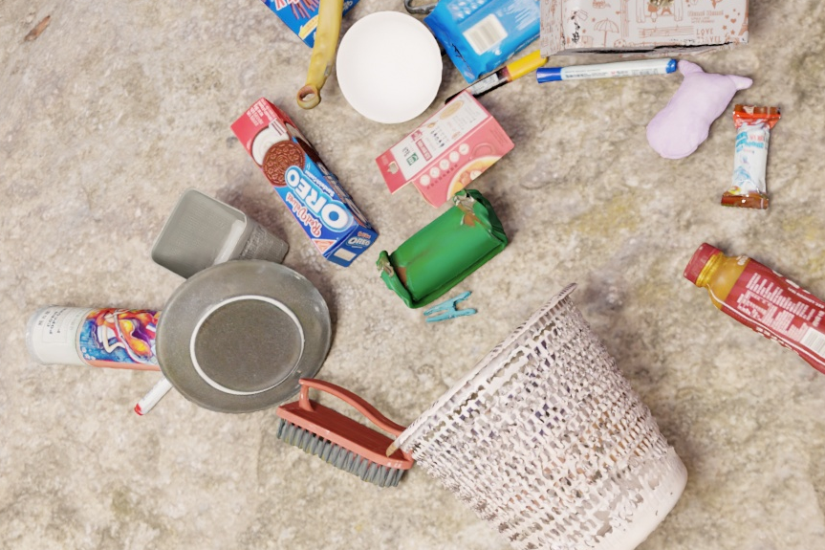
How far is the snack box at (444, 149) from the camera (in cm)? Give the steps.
Edge pixels: (390, 192), (491, 114)
Real span: about 13.3 cm
Span in pixels = sqrt((491 - 390)^2 + (192 - 114)^2) = 128 px
Focal length: about 880 px
Depth = focal length * real span / span in pixels = 880 * 13.3 / 128 = 91.4 cm
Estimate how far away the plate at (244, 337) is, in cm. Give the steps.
Edge pixels: (155, 336), (332, 336)
Real span: about 18.1 cm
Span in pixels = 332 - 155 = 177 px
Depth = focal length * real span / span in pixels = 880 * 18.1 / 177 = 90.0 cm
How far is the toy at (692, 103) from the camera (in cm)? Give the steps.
Edge pixels: (714, 73), (673, 159)
Real span: about 9.6 cm
Span in pixels = sqrt((714 - 673)^2 + (159 - 73)^2) = 95 px
Depth = focal length * real span / span in pixels = 880 * 9.6 / 95 = 88.9 cm
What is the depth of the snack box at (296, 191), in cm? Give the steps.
Edge pixels: (248, 108), (358, 255)
Real span: about 20.5 cm
Span in pixels = sqrt((358 - 248)^2 + (255 - 108)^2) = 184 px
Depth = focal length * real span / span in pixels = 880 * 20.5 / 184 = 98.0 cm
